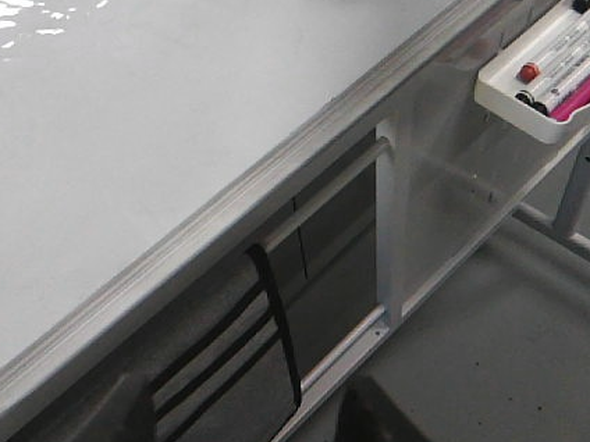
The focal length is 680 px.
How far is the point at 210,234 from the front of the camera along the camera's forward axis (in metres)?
0.361

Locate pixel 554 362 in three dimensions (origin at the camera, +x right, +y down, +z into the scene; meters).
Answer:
(0.430, 0.235, 1.182)

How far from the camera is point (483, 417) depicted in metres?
1.136

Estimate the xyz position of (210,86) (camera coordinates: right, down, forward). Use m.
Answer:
(-0.044, -0.070, 0.354)

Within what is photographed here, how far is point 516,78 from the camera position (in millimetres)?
603

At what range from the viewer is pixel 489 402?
45.23 inches

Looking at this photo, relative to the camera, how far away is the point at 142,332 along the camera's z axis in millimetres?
435

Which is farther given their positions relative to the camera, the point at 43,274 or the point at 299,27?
the point at 299,27

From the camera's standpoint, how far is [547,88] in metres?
0.589

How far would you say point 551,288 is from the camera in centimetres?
126.3

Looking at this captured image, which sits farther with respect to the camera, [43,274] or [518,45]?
[518,45]

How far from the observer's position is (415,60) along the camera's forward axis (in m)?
0.420

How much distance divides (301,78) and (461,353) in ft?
3.016

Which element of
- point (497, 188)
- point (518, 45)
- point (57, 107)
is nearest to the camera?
point (57, 107)

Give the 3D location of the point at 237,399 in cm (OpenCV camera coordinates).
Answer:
(-4.8, 14.9, 56.7)

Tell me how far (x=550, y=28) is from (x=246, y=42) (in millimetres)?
374

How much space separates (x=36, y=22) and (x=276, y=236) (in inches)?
9.27

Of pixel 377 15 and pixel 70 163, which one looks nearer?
pixel 70 163

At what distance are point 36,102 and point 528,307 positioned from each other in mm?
1095

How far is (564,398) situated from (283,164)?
93.4 centimetres

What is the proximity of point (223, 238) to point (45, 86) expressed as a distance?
12.1 cm

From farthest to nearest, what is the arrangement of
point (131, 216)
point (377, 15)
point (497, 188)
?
point (497, 188) → point (377, 15) → point (131, 216)

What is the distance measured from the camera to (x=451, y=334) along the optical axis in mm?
1226
